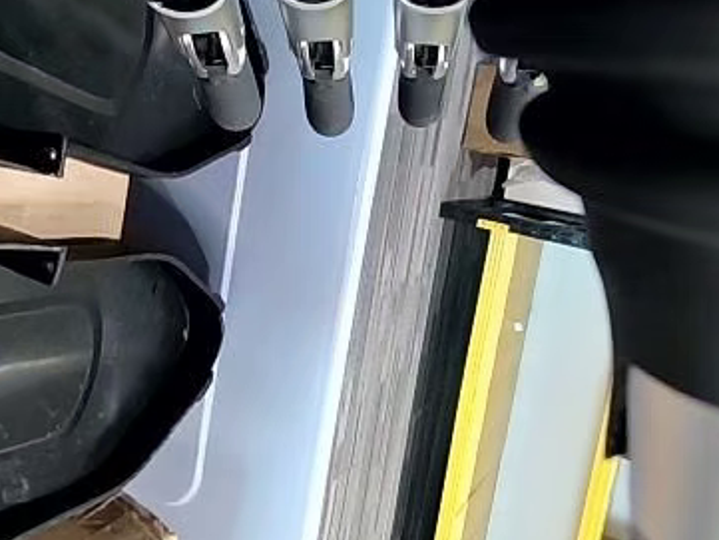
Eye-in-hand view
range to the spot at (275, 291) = 38.7 centimeters
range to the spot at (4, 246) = 23.4 centimeters
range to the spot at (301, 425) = 40.6 centimeters
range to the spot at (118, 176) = 34.7 centimeters
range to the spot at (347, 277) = 37.1 centimeters
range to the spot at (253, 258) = 38.6 centimeters
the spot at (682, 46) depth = 4.9 centimeters
